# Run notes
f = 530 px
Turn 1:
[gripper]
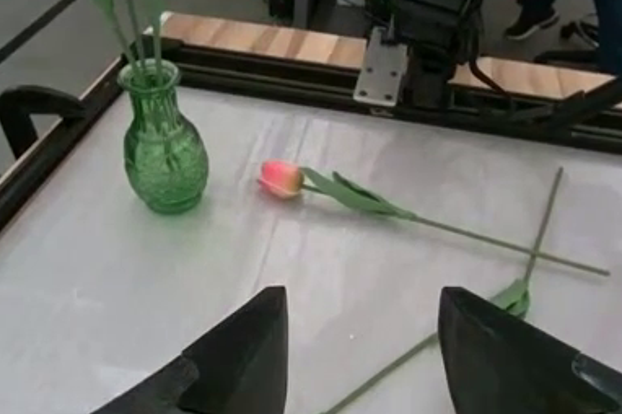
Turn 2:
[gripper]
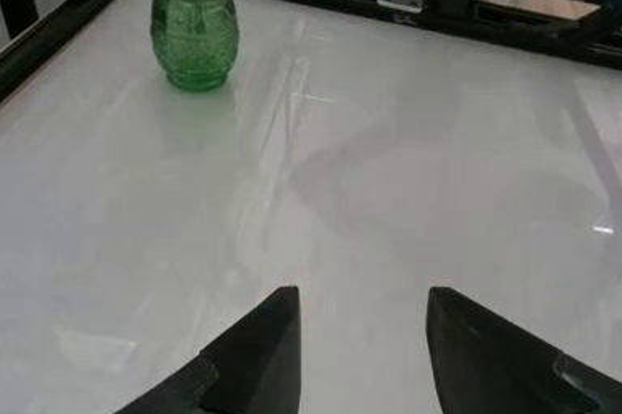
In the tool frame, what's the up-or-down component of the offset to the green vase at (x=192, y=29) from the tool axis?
Offset is 0.056 metres up.
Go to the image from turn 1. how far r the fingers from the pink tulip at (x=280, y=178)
Roughly 0.404 metres.
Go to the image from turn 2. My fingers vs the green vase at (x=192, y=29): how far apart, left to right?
Probably 0.111 metres to the left.
